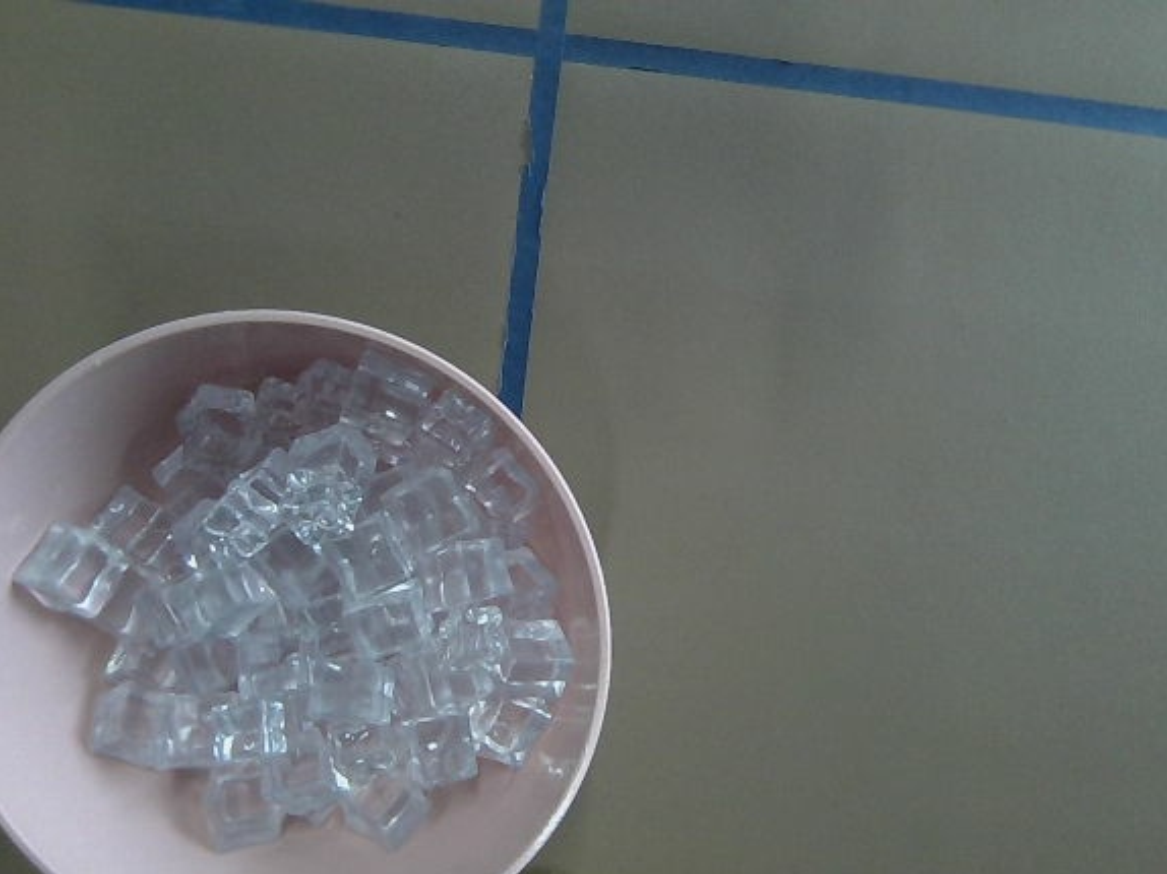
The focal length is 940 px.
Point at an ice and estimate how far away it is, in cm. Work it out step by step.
Pixel: (74, 570)
Edge pixels: (36, 544), (108, 597)
Size in the image = √((108 - 36)² + (597 - 544)²) = 89 px
Actual size ≈ 2.8 cm
Depth = focal length · actual size / size in the image = 940 · 2.8 / 89 = 29.6 cm
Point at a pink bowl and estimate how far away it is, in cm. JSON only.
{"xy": [108, 828], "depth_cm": 31.4}
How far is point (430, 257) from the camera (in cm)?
36.5
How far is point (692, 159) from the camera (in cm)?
36.3
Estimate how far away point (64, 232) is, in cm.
36.2
